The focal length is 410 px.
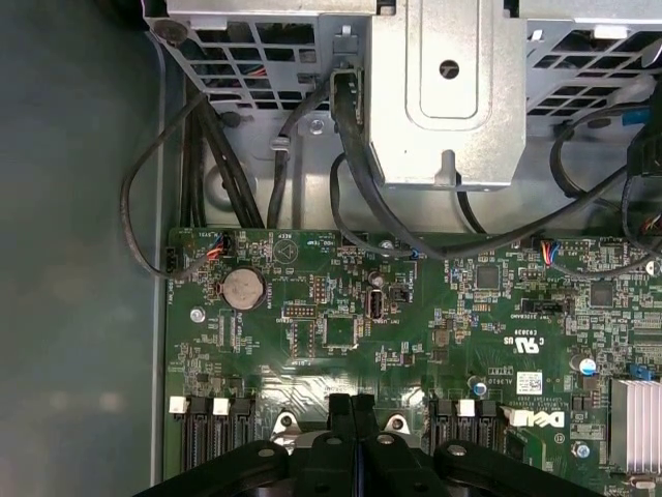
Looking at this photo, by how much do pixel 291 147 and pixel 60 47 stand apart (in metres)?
0.115

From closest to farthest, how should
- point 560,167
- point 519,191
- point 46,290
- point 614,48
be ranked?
1. point 46,290
2. point 614,48
3. point 560,167
4. point 519,191

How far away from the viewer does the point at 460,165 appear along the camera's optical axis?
0.125 meters

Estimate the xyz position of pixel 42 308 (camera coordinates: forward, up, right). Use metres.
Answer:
(0.122, -0.016, -0.086)

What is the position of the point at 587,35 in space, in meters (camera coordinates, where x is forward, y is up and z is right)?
(0.138, 0.074, 0.088)

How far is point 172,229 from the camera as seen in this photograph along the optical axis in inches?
8.19

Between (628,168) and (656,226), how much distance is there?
6.0 cm

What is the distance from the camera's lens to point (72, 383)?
138 mm

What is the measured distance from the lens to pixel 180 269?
20.7 cm

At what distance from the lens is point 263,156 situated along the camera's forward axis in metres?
0.226

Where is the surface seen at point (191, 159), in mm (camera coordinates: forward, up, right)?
(221, 50, -74)

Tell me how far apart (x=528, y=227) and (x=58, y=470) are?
212 millimetres

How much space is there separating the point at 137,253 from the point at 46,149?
0.059 m

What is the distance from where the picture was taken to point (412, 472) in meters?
0.092

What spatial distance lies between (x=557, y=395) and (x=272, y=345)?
0.146 metres

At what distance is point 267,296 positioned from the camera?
207 millimetres

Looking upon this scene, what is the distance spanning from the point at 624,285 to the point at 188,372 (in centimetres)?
22.5

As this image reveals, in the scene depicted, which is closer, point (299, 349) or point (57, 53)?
point (57, 53)

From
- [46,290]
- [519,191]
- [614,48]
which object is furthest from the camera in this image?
[519,191]

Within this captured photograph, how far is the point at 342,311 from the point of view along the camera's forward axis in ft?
0.679

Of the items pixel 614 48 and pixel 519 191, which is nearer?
pixel 614 48

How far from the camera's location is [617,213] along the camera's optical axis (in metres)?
0.204

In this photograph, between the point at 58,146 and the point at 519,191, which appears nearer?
the point at 58,146
